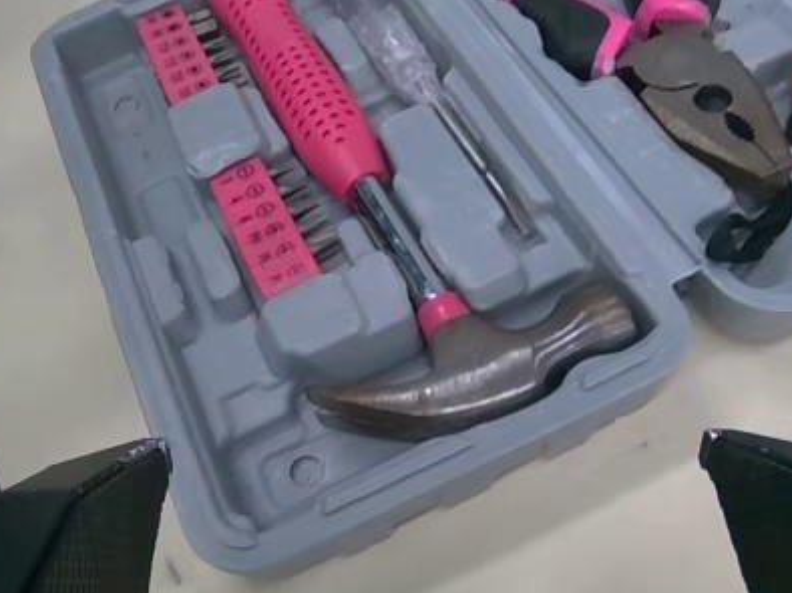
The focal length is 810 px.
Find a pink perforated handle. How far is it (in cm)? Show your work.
Location: (324, 121)
Endpoints: (268, 100), (330, 63)
Apparent span = √((330 − 268)² + (100 − 63)²) = 72 px
Real span ≈ 2.1 cm
Depth = focal length × real span / apparent span = 810 × 2.1 / 72 = 23.6 cm
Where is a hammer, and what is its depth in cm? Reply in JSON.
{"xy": [489, 372], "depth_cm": 18.0}
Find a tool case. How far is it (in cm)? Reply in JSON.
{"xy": [284, 493], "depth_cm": 18.4}
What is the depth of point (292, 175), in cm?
22.3
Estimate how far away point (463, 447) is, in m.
0.170
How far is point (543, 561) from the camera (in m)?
0.169
